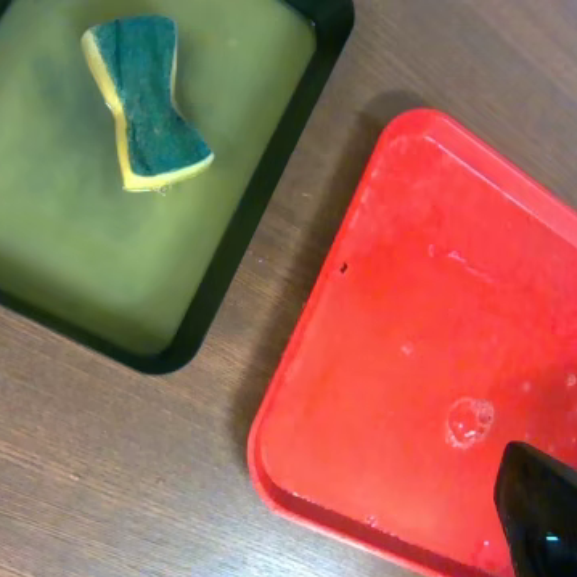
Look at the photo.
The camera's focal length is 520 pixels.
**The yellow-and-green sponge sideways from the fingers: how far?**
Left: 0.063 m

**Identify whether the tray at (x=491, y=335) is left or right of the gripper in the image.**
Right

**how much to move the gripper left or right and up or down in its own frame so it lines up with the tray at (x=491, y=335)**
Right: 0.192 m; down: 0.137 m

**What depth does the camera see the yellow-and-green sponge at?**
0.291 m

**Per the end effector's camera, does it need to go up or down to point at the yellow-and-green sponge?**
Up

